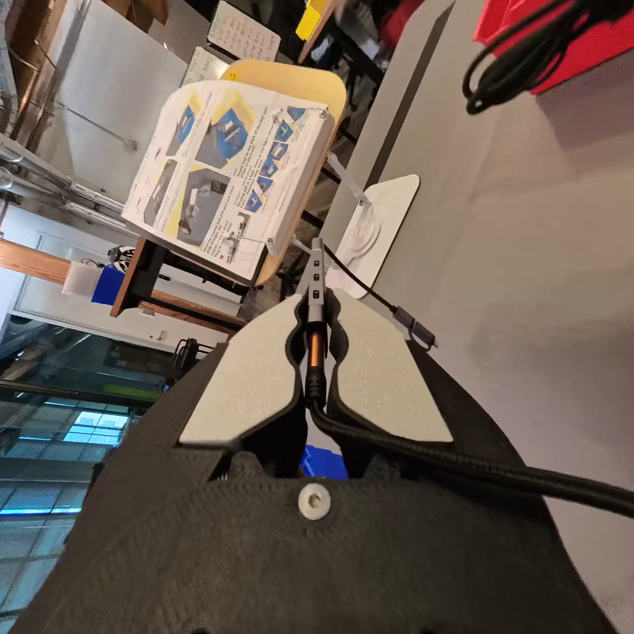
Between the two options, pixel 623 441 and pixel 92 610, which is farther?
pixel 623 441

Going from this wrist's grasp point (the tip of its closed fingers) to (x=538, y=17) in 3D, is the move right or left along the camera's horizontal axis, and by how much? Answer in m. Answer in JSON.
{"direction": "right", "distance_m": 0.123}

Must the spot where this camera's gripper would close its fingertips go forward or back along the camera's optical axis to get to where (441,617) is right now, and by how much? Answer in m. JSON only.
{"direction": "back", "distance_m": 0.106}

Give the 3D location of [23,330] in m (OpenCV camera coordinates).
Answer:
(-3.885, 0.182, 3.526)

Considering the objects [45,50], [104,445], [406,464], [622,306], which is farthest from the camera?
[104,445]

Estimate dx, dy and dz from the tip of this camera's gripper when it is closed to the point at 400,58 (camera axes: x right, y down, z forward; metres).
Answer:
(0.201, -0.614, 0.501)

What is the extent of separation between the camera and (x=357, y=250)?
1.634ft

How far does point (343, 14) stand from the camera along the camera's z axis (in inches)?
76.56

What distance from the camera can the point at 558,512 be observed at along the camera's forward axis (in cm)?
18.5

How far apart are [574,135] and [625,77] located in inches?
2.00

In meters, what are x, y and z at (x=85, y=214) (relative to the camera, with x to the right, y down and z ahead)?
(-2.973, -1.314, 3.419)

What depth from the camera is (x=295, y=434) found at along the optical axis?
7.6cm

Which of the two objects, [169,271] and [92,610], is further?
[169,271]

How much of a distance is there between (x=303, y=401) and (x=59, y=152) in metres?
5.058

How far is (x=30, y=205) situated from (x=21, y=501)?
14.093ft

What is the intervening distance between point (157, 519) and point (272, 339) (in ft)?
0.186

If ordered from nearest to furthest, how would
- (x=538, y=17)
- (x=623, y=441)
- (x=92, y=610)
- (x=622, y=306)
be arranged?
(x=92, y=610)
(x=538, y=17)
(x=623, y=441)
(x=622, y=306)

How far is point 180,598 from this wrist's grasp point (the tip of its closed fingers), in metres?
0.118

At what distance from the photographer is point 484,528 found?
4.6 centimetres

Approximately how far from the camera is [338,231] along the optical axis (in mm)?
616

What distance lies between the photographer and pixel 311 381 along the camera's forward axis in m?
0.094

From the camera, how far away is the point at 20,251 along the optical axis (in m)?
2.008

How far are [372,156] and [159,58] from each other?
4869 millimetres

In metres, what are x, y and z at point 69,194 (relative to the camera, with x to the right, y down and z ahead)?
(-3.182, -1.569, 3.420)

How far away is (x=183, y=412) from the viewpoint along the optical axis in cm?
6.9

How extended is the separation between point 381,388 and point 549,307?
239 mm
